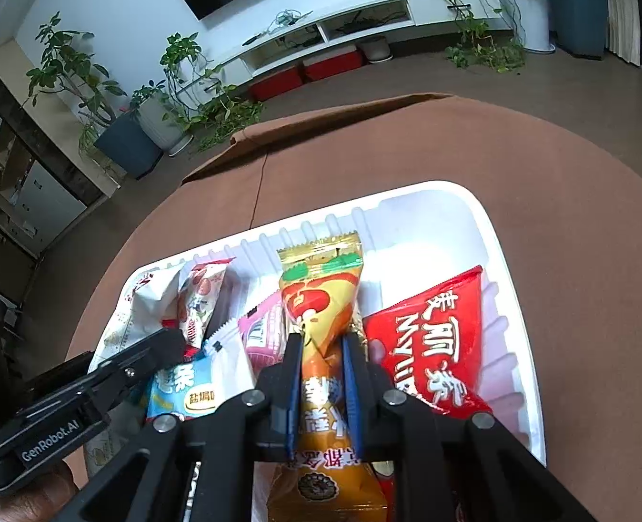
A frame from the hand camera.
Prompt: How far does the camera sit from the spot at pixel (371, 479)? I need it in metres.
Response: 0.075 metres.

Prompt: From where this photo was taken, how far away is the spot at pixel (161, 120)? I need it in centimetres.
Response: 168.1 centimetres.

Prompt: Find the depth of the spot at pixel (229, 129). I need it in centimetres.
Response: 162.3 centimetres.

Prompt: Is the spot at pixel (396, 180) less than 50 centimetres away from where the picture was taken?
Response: Yes.

